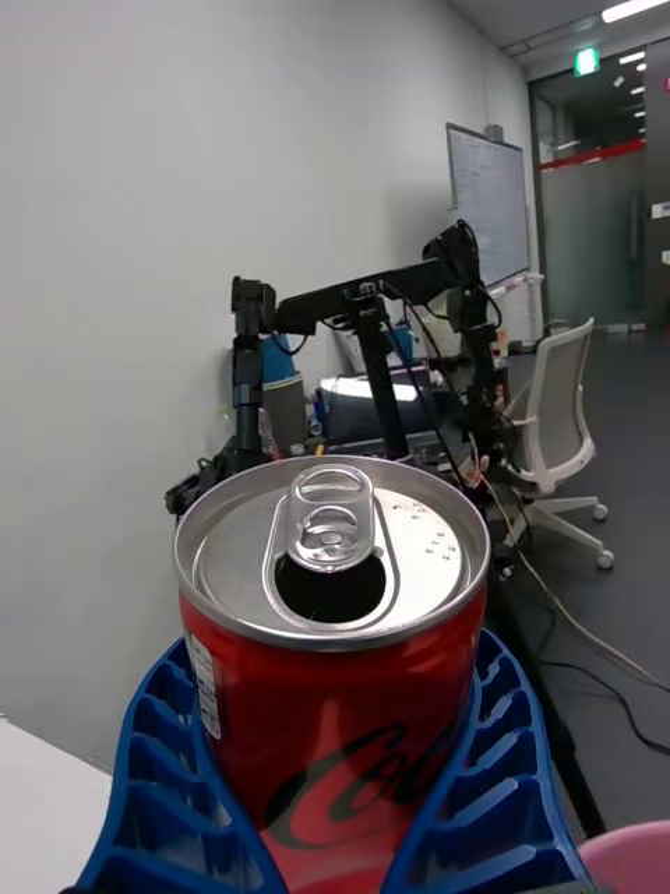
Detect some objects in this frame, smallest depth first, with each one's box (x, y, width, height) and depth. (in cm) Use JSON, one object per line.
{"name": "black monitor", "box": [320, 365, 117, 82], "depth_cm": 182.9}
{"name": "white office chair", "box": [508, 318, 106, 251], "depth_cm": 216.0}
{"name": "whiteboard", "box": [447, 124, 82, 162], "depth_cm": 337.6}
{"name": "green exit sign", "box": [574, 47, 26, 30], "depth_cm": 550.5}

